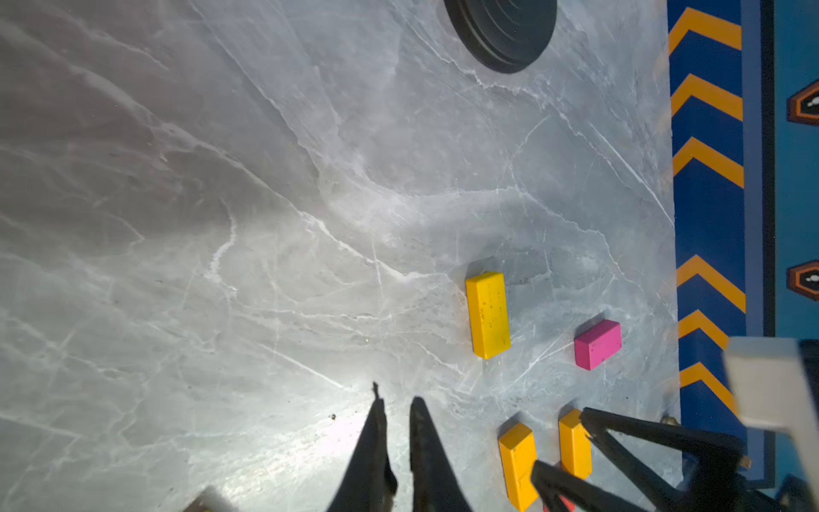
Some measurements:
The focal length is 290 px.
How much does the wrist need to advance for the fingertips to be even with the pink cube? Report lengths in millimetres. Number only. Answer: 165
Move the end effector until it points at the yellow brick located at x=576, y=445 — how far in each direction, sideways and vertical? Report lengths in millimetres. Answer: 177 to the right; 206 down
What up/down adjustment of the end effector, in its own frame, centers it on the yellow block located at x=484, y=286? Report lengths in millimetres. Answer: 35 down
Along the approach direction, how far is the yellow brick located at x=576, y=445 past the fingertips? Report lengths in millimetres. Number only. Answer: 114
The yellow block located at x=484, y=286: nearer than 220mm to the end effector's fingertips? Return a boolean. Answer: True
